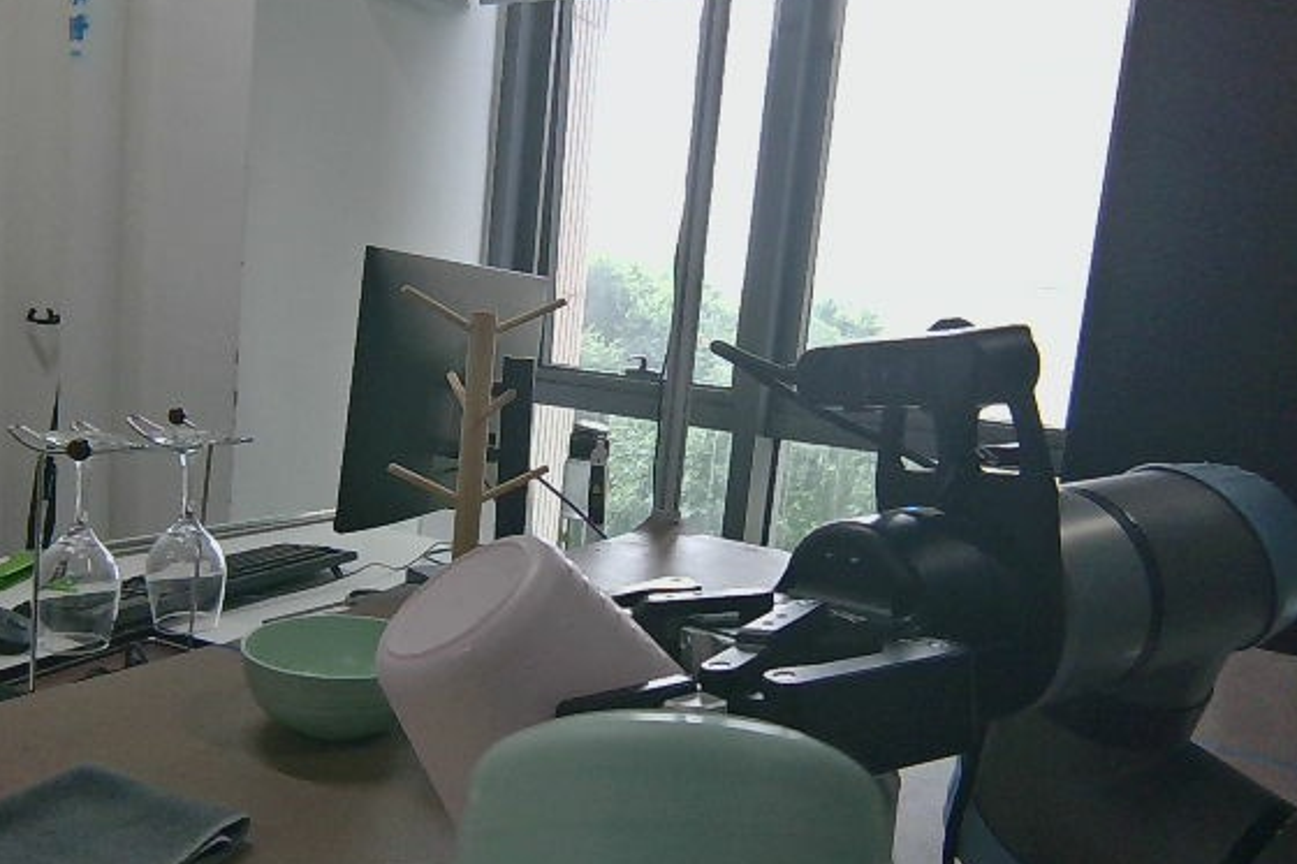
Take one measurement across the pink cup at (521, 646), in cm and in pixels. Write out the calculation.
Actual size ≈ 6.3 cm
Edges: (403, 726), (601, 593)
Apparent size = √((601 - 403)² + (726 - 593)²) = 239 px
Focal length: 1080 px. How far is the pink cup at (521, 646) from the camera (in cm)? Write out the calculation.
Depth = focal length × actual size / apparent size = 1080 × 6.3 / 239 = 28.5 cm
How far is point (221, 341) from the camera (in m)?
2.481
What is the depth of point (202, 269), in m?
2.483
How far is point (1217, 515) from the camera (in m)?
0.425
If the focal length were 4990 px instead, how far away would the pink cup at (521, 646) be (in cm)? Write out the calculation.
Depth = focal length × actual size / apparent size = 4990 × 6.3 / 239 = 131.5 cm
